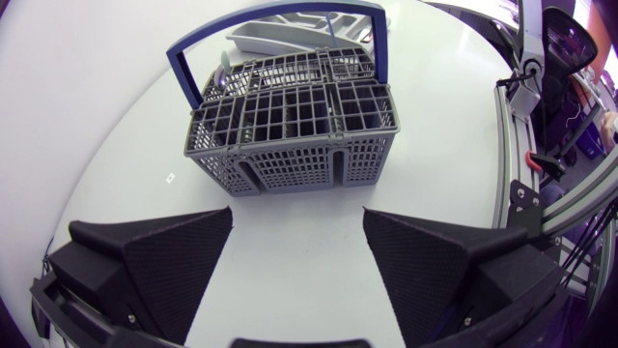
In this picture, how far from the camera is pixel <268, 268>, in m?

0.247 m.

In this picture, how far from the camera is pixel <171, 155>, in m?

0.372 m.

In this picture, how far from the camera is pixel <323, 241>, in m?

0.256 m.

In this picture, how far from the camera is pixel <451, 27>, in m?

0.504 m.

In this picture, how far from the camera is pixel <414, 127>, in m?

0.323 m.

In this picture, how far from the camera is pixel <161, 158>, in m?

0.373 m.

